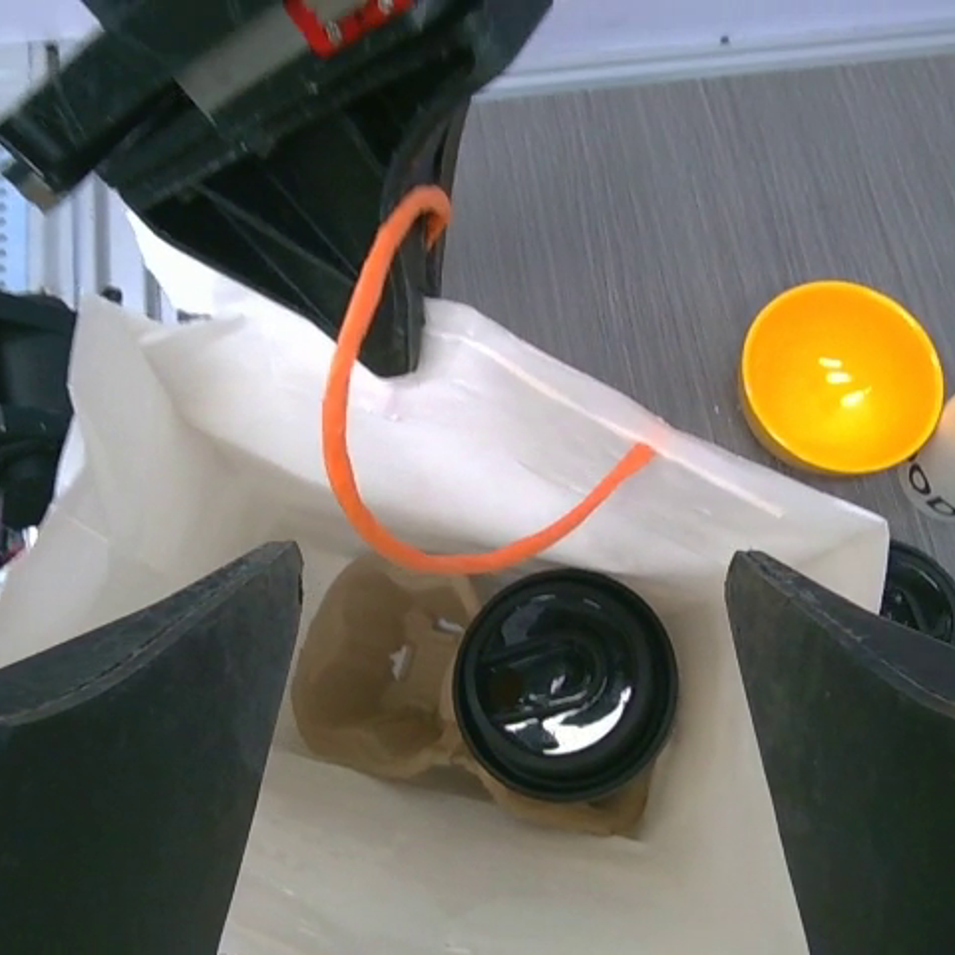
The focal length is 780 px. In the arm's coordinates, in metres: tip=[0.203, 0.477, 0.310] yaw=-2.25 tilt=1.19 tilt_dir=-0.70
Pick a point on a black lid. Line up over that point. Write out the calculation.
Black lid: pixel (568, 661)
Where the gripper would land: (489, 649)
Error right in the picture ≈ 0.029 m
Error up in the picture ≈ -0.004 m
Picture right, in the arm's axes = (cos(yaw), sin(yaw)) = (cos(-2.25), sin(-2.25)) = (-0.628, -0.778)
Picture up, in the arm's axes = (-sin(yaw), cos(yaw)) = (0.778, -0.628)
Move = error right × picture right + error up × picture up = 0.029 × (-0.628, -0.778) + (-0.004) × (0.778, -0.628) = (-0.021, -0.020) m
Goal = tip + move = (0.203, 0.477) + (-0.021, -0.020) = (0.182, 0.457) m
Distance to move = √((-0.021)² + (-0.020)²) = 0.029 m
Lined up before moving (within 0.02 m)? 0.029 ≥ 0.02, so no
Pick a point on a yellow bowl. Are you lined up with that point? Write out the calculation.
Yellow bowl: pixel (842, 377)
Where the gripper would land: (489, 649)
Error right in the picture ≈ 0.206 m
Error up in the picture ≈ 0.170 m
Picture right, in the arm's axes = (cos(yaw), sin(yaw)) = (cos(-2.25), sin(-2.25)) = (-0.628, -0.778)
Picture up, in the arm's axes = (-sin(yaw), cos(yaw)) = (0.778, -0.628)
Move = error right × picture right + error up × picture up = 0.206 × (-0.628, -0.778) + 0.170 × (0.778, -0.628) = (0.003, -0.267) m
Goal = tip + move = (0.203, 0.477) + (0.003, -0.267) = (0.206, 0.210) m
Distance to move = √(0.003² + (-0.267)²) = 0.267 m
Lined up (within 0.02 m)? 0.267 ≥ 0.02, so no
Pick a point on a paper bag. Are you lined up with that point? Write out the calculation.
Paper bag: pixel (195, 442)
Where the gripper would land: (489, 649)
Error right in the picture ≈ -0.098 m
Error up in the picture ≈ 0.058 m
Picture right, in the arm's axes = (cos(yaw), sin(yaw)) = (cos(-2.25), sin(-2.25)) = (-0.628, -0.778)
Picture up, in the arm's axes = (-sin(yaw), cos(yaw)) = (0.778, -0.628)
Move = error right × picture right + error up × picture up = -0.098 × (-0.628, -0.778) + 0.058 × (0.778, -0.628) = (0.107, 0.040) m
Goal = tip + move = (0.203, 0.477) + (0.107, 0.040) = (0.310, 0.517) m
Distance to move = √(0.107² + 0.040²) = 0.114 m
Lined up (within 0.02 m)? 0.114 ≥ 0.02, so no
